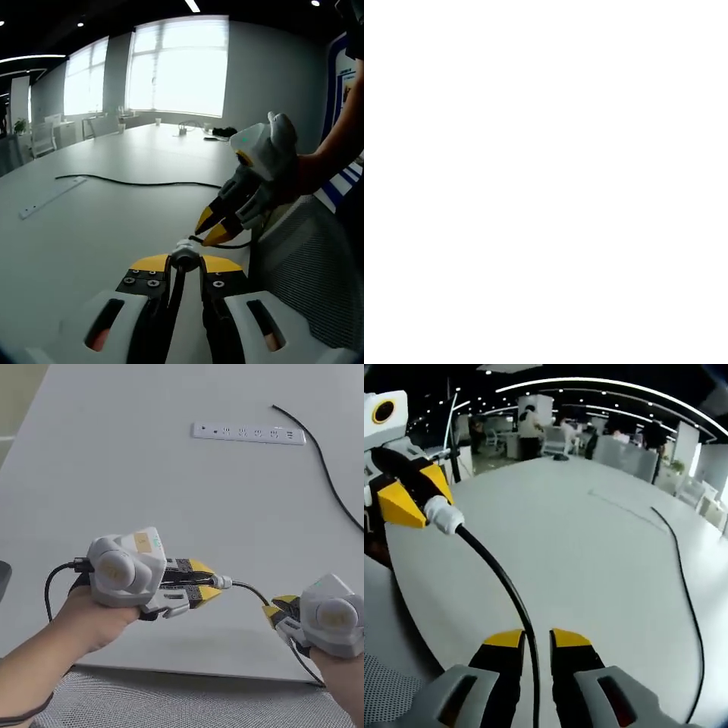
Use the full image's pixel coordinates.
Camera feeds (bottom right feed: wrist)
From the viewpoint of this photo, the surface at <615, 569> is 27.5 centimetres away.
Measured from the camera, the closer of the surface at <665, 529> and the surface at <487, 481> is the surface at <665, 529>.
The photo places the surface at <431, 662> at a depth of 13.0 centimetres.
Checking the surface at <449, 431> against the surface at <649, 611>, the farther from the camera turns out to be the surface at <449, 431>.
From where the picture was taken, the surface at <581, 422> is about 319.9 centimetres away.
